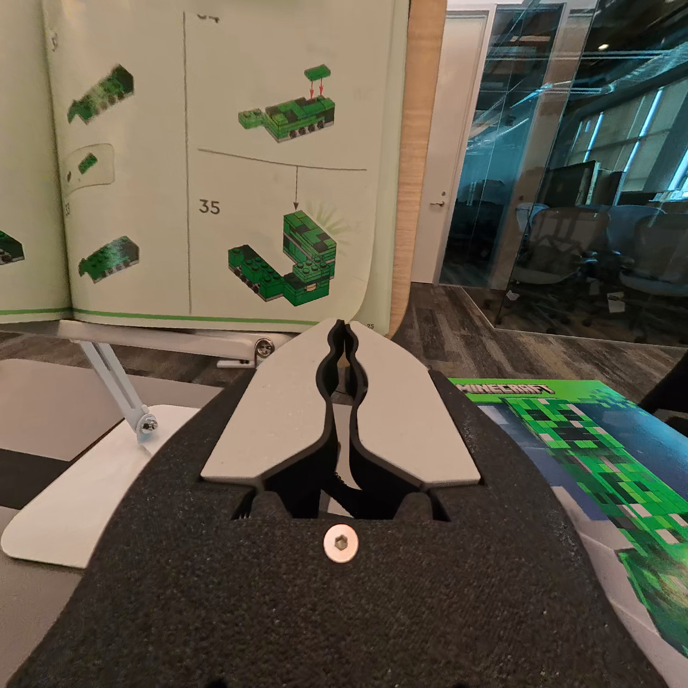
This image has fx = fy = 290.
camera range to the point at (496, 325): 243 cm
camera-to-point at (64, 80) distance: 15 cm
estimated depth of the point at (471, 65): 264 cm
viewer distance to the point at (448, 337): 220 cm
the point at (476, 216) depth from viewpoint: 325 cm
